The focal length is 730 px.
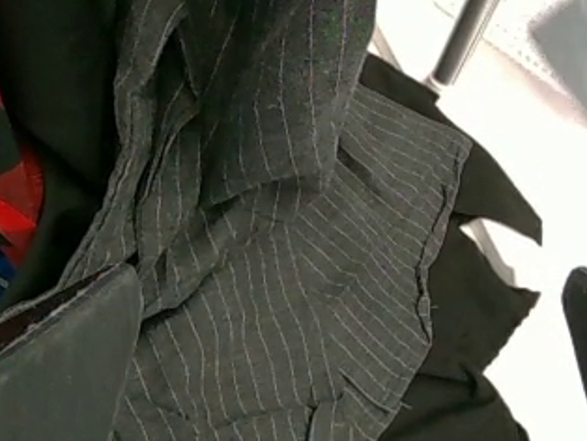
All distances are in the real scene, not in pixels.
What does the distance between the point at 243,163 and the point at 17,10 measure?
11.6 centimetres

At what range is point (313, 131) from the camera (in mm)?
310

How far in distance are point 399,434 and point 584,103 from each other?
1.256 feet

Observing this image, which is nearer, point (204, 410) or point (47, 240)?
point (47, 240)

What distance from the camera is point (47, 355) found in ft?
0.364

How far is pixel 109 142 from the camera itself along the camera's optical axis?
0.318 metres

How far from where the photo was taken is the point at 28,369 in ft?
0.344

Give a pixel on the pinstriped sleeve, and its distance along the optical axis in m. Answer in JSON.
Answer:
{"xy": [273, 210], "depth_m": 0.403}

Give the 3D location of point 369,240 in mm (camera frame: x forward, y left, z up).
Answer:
(498, -52, -13)

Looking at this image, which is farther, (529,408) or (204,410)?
(529,408)

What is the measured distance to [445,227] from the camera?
536 mm

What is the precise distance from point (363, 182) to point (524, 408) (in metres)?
0.189

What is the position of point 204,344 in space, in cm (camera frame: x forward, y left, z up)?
(40.8, 4.8, -6.8)

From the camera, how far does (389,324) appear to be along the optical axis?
47.1cm

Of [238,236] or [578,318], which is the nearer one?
[578,318]

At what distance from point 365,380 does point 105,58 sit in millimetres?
252

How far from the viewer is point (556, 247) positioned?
562 millimetres

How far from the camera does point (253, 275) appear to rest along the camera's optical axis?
0.446 meters
